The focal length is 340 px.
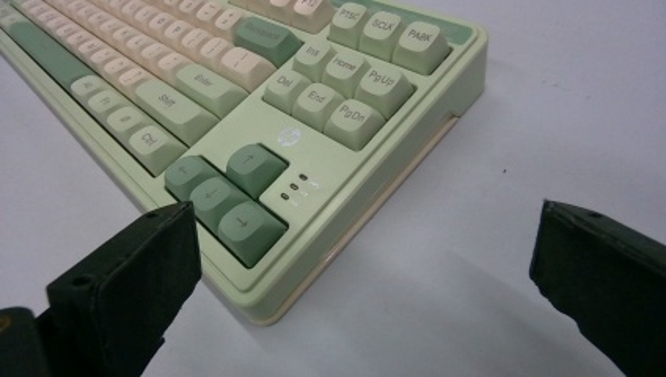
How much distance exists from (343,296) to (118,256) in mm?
81

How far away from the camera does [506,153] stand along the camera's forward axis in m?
0.148

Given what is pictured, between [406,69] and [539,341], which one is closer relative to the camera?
[539,341]

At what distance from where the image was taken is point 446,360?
4.25 inches

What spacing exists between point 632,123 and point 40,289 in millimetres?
264

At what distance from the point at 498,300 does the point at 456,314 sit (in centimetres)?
1.5

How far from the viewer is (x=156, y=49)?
0.611 ft

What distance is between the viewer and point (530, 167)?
14.3 centimetres

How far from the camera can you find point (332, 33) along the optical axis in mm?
163

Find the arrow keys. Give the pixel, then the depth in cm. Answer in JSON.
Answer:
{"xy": [228, 201], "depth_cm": 11.9}

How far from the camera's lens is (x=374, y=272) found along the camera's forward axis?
0.420 ft

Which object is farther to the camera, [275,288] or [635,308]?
[275,288]

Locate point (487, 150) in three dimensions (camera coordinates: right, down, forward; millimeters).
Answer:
(69, -17, 151)

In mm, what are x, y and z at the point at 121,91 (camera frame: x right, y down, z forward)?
(-110, -50, 177)

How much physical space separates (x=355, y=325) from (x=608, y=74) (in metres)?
0.169

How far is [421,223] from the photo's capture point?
0.136 metres

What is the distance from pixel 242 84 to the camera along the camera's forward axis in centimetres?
15.9

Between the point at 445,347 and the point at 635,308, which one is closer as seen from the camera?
the point at 635,308
